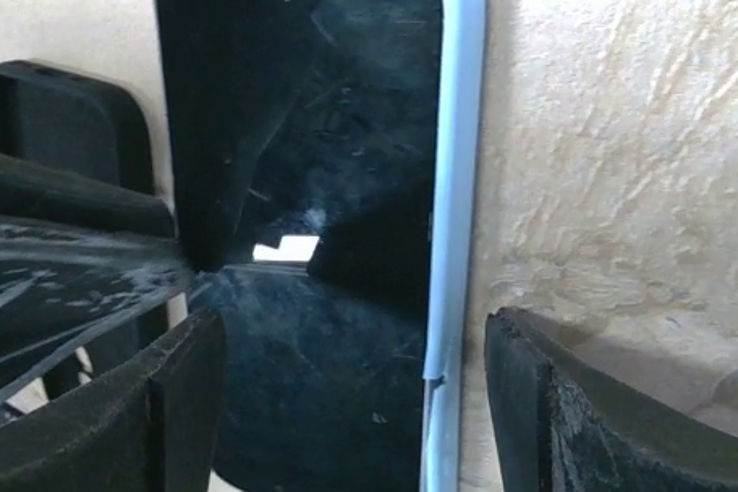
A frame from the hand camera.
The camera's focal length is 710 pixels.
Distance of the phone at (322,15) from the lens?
13.6 centimeters
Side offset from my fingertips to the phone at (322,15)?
0.6 centimeters to the left
